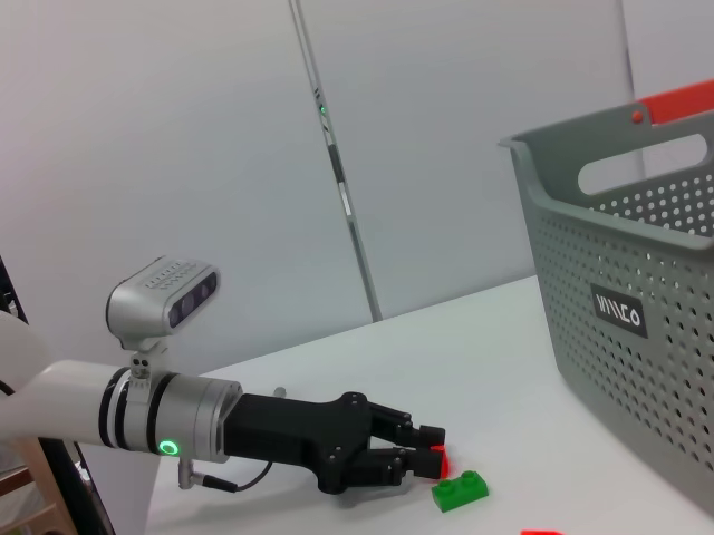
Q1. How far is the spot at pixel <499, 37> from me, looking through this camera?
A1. Approx. 75.1 cm.

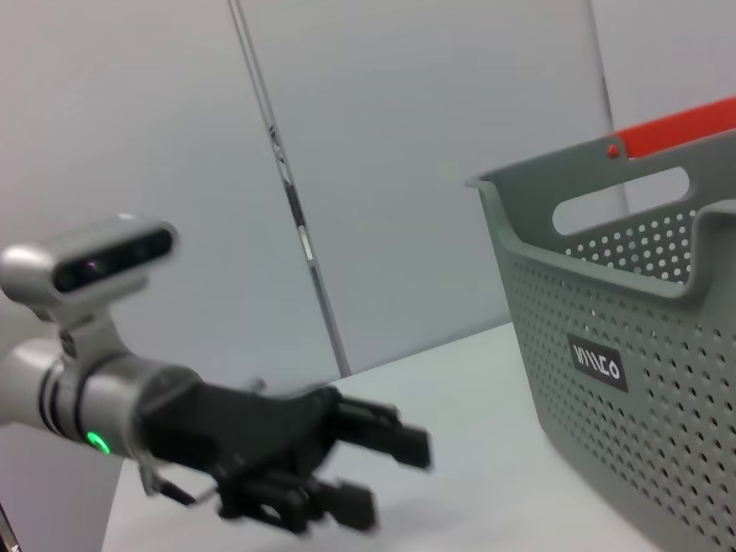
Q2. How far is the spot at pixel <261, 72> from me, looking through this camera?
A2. Approx. 73.6 cm.

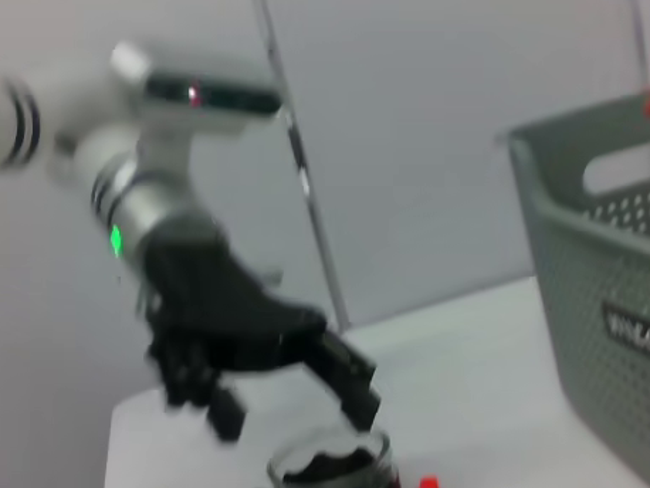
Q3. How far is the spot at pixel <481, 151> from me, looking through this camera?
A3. Approx. 85.7 cm.

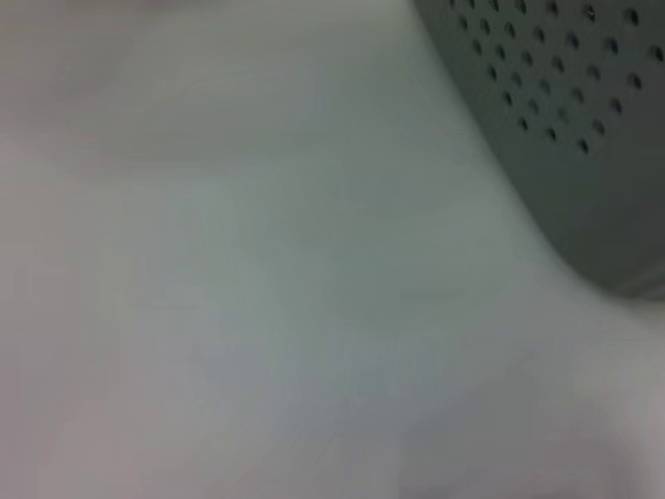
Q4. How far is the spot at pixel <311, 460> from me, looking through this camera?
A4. Approx. 20.2 cm.

